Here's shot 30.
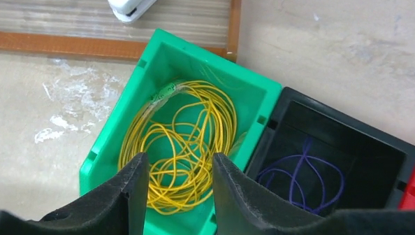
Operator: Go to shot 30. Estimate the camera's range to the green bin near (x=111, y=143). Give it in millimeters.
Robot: 257
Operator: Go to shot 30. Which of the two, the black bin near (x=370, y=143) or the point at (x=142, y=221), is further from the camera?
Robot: black bin near (x=370, y=143)
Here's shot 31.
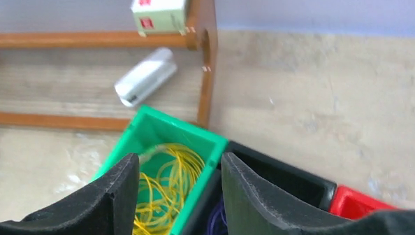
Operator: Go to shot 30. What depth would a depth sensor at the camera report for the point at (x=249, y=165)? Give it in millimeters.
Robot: 248
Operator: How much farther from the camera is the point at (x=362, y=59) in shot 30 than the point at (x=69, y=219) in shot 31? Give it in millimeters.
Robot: 286
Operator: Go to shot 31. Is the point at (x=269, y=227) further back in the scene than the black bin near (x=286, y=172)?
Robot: no
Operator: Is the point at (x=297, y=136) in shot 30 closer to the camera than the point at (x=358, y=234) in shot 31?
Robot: no
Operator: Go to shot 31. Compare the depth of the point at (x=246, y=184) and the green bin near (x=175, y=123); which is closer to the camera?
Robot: point at (x=246, y=184)
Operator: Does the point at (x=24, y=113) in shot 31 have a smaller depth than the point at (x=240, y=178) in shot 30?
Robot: no
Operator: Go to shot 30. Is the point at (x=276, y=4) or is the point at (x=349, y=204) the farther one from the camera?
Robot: point at (x=276, y=4)
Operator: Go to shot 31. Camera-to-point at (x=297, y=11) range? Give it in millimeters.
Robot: 508
